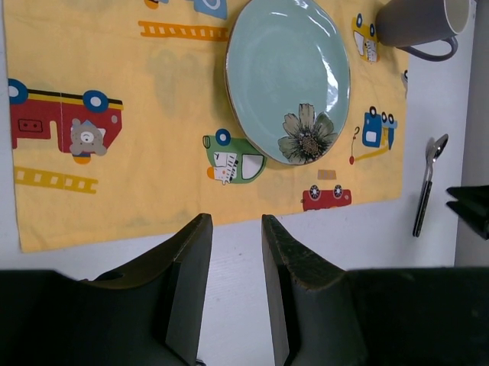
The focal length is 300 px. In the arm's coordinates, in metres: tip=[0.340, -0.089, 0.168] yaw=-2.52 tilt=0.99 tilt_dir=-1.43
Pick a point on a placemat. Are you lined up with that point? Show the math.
Placemat: at (127, 139)
Spot straight below the gripper: (145, 197)
Error right in the picture ≈ -0.015 m
Error up in the picture ≈ 0.053 m
Picture right, in the arm's axes = (cos(yaw), sin(yaw)) = (cos(-2.52), sin(-2.52)) = (-0.813, -0.582)
Picture up, in the arm's axes = (-sin(yaw), cos(yaw)) = (0.582, -0.813)
Move = error right × picture right + error up × picture up = -0.015 × (-0.813, -0.582) + 0.053 × (0.582, -0.813) = (0.043, -0.034) m
Target = tip + move = (0.340, -0.089) + (0.043, -0.034) = (0.383, -0.123) m
Length of the move = √(0.043² + (-0.034)²) = 0.055 m
Lined up (within 0.02 m)? 0.055 ≥ 0.02, so no
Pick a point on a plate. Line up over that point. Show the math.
Plate: at (287, 68)
Spot straight below the gripper: (145, 197)
Error right in the picture ≈ 0.168 m
Error up in the picture ≈ 0.147 m
Picture right, in the arm's axes = (cos(yaw), sin(yaw)) = (cos(-2.52), sin(-2.52)) = (-0.813, -0.582)
Picture up, in the arm's axes = (-sin(yaw), cos(yaw)) = (0.582, -0.813)
Move = error right × picture right + error up × picture up = 0.168 × (-0.813, -0.582) + 0.147 × (0.582, -0.813) = (-0.051, -0.217) m
Target = tip + move = (0.340, -0.089) + (-0.051, -0.217) = (0.289, -0.306) m
Length of the move = √((-0.051)² + (-0.217)²) = 0.223 m
Already lined up (within 0.02 m)? 0.223 ≥ 0.02, so no
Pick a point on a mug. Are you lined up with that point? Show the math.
Mug: at (406, 23)
Spot straight below the gripper: (145, 197)
Error right in the picture ≈ 0.355 m
Error up in the picture ≈ 0.233 m
Picture right, in the arm's axes = (cos(yaw), sin(yaw)) = (cos(-2.52), sin(-2.52)) = (-0.813, -0.582)
Picture up, in the arm's axes = (-sin(yaw), cos(yaw)) = (0.582, -0.813)
Move = error right × picture right + error up × picture up = 0.355 × (-0.813, -0.582) + 0.233 × (0.582, -0.813) = (-0.153, -0.396) m
Target = tip + move = (0.340, -0.089) + (-0.153, -0.396) = (0.187, -0.485) m
Length of the move = √((-0.153)² + (-0.396)²) = 0.425 m
Lined up (within 0.02 m)? 0.425 ≥ 0.02, so no
